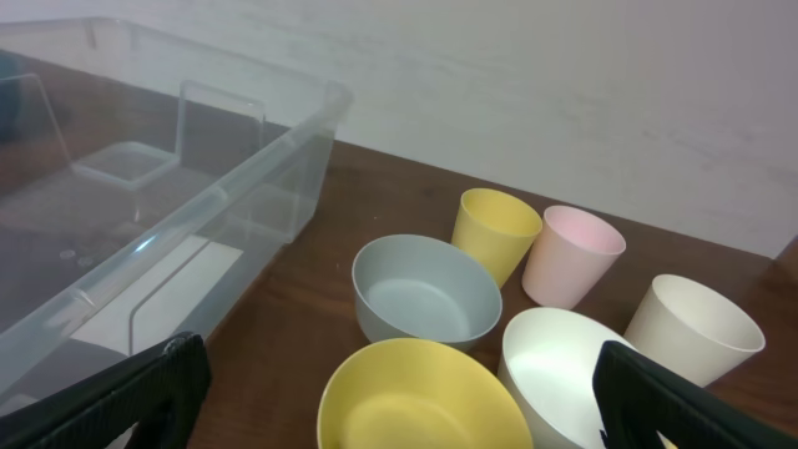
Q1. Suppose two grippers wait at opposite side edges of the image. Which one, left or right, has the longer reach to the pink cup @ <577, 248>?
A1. Left.

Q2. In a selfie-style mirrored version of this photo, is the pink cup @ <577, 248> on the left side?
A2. Yes.

